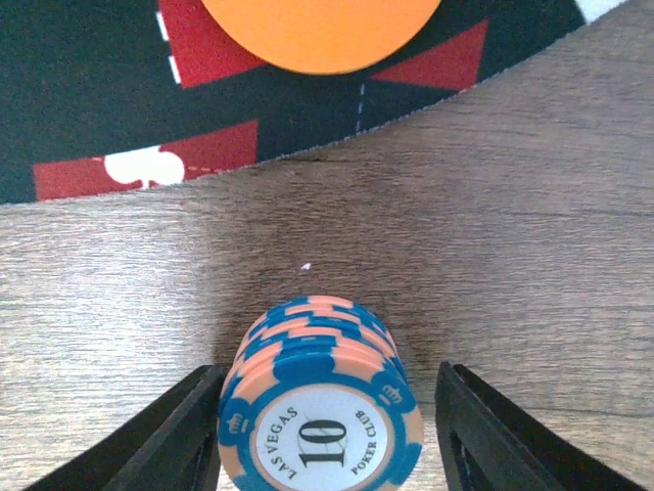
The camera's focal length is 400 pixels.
**Question:** Measure how far point (422,347) and the orange disc located at (322,31) are from each other.
**Answer:** 2.9 inches

**Question:** Not the pixel distance, the real one: how far is point (385,54) from point (361,466)?
**Answer:** 3.1 inches

**Question:** Say the depth of the orange disc located at (322,31).
**Answer:** 2.8 inches

**Question:** what is distance of point (149,354) to the camera
**Answer:** 3.8 inches

**Question:** Estimate depth: point (422,347).
**Answer:** 3.9 inches

**Question:** Work out how far point (361,466) is from the camera's viewpoint.
**Answer:** 3.1 inches

**Question:** Quick one: depth of point (115,161)?
**Answer:** 3.1 inches

